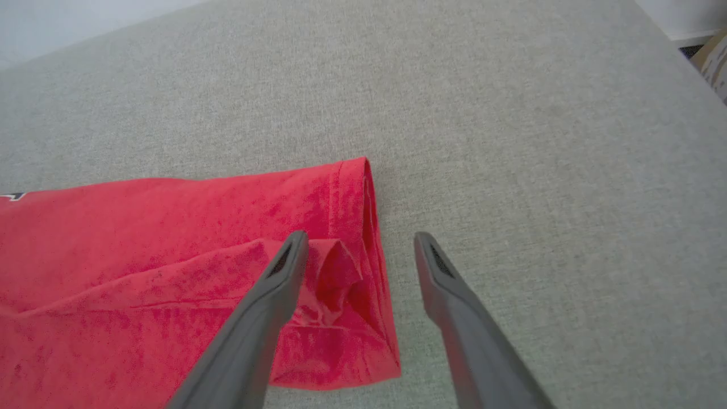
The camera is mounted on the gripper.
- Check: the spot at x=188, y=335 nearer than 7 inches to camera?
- yes
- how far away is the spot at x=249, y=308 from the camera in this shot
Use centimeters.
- ~7.1 centimeters
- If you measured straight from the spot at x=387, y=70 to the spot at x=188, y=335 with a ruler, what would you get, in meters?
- ~0.196 meters
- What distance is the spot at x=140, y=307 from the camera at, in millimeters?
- ~137 millimeters
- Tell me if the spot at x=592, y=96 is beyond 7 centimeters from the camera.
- yes
